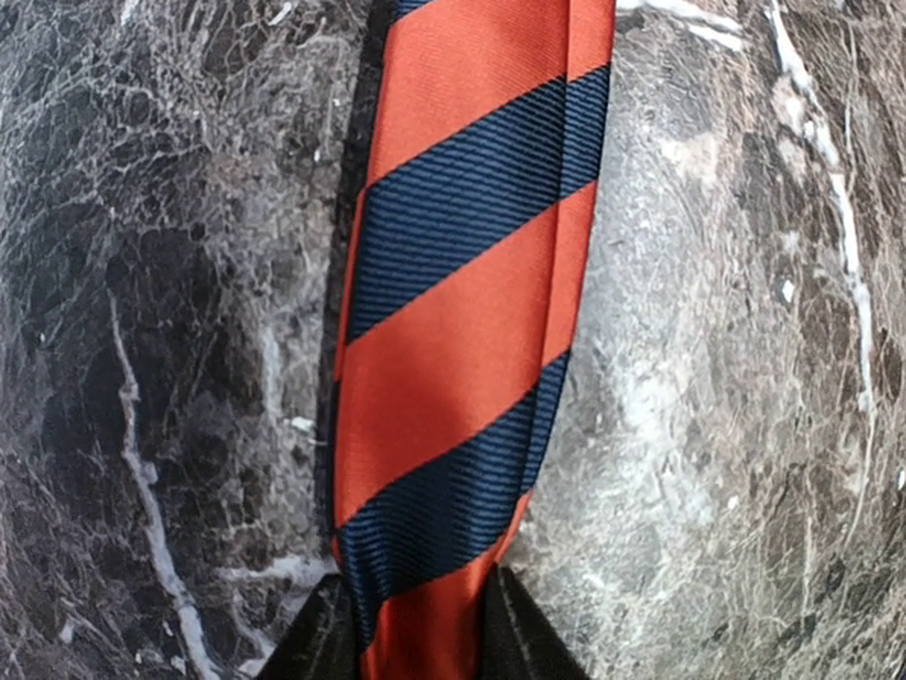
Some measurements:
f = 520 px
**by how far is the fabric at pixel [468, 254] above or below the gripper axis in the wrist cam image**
Up 0.063 m

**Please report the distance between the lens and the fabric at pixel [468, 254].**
Roughly 0.082 m

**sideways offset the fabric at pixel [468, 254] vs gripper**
Right 0.007 m

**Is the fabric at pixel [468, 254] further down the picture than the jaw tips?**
No

